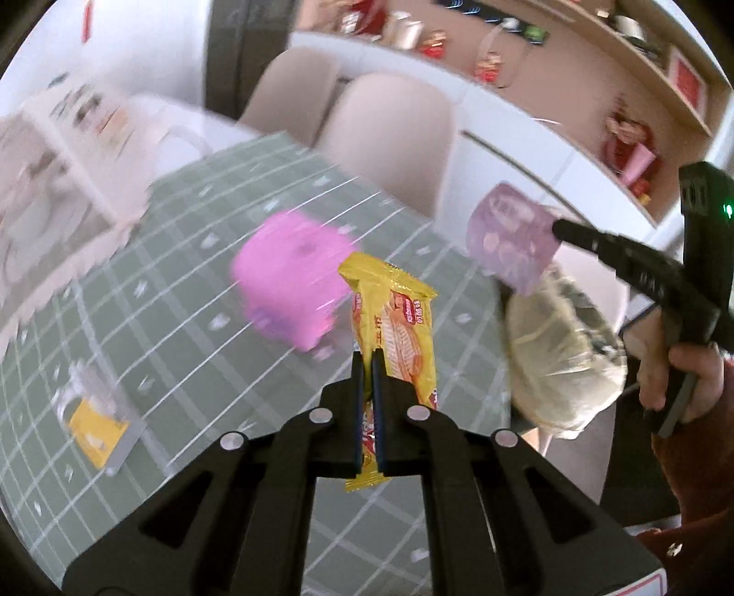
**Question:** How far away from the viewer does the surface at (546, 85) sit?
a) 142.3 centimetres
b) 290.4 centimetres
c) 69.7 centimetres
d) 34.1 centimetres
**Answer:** c

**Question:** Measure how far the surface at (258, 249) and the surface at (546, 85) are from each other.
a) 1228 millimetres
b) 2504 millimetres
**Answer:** a

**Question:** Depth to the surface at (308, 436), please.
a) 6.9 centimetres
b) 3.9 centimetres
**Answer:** a

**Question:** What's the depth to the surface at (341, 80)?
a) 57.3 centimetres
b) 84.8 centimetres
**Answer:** b

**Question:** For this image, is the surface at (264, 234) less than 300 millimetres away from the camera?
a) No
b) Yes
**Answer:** b

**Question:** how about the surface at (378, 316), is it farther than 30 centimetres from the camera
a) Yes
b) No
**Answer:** b

